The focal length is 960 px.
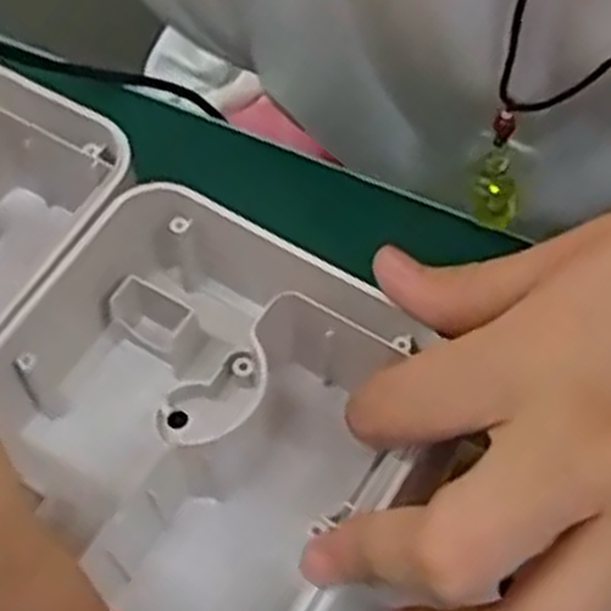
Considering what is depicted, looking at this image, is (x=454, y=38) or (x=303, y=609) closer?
(x=303, y=609)

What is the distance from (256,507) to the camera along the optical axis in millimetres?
252

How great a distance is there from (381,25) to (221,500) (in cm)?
12.8

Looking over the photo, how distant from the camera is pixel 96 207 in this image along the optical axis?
25.6 centimetres

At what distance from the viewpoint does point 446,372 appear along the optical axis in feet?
0.666

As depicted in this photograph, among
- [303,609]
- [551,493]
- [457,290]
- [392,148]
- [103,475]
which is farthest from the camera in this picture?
[392,148]

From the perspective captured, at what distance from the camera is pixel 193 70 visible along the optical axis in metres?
0.435

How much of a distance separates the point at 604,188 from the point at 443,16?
69 millimetres

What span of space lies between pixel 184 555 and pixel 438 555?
0.097 meters

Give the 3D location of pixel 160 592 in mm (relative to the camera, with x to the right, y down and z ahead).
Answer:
(-37, 73, 241)

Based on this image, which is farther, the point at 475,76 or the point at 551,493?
the point at 475,76

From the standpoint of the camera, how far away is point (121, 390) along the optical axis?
26.9 cm

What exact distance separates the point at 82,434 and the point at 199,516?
0.040 meters

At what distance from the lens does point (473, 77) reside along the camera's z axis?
0.831 feet

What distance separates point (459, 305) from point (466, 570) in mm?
79

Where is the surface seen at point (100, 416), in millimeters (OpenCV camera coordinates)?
(-56, 31, 265)

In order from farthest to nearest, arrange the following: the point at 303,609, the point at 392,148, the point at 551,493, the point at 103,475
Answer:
the point at 392,148
the point at 103,475
the point at 303,609
the point at 551,493

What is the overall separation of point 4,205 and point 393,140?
118mm

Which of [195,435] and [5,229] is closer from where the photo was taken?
[195,435]

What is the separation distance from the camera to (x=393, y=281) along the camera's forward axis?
241mm

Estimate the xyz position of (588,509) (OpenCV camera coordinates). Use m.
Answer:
(0.055, 0.039, 0.181)

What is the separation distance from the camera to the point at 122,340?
0.275 meters

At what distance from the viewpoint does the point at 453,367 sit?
0.203 metres
